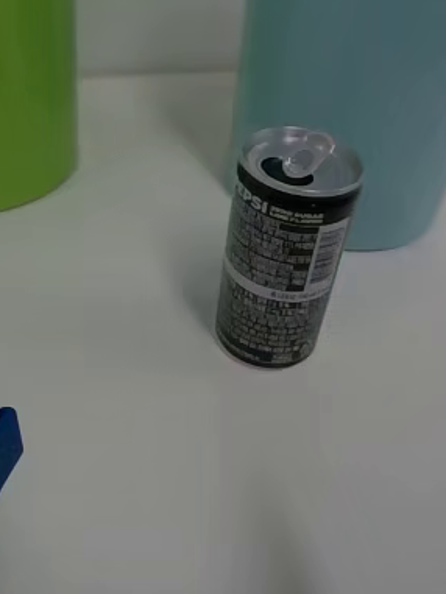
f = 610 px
> Which is nearer to the camera, would you say: the spot at 322,325 or the spot at 297,150? Answer in JSON.
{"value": "spot at 297,150"}
> i need the depth for the can at pixel 286,248
Measure in centimetres. Answer in JSON.
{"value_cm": 24.6}
> The spot at 70,551 is it farther from camera than the spot at 414,342? Answer in JSON.
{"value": false}
> Which is closer to the camera if you compare the spot at 144,250 and the spot at 262,209? Answer in JSON.
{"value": "spot at 262,209"}
> How far is the spot at 262,209 away from the can at pixel 286,248 (centimetres)? Answer in JSON.
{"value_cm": 1.9}
> The spot at 378,155: less than 70 centimetres from camera? Answer in JSON.
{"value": true}
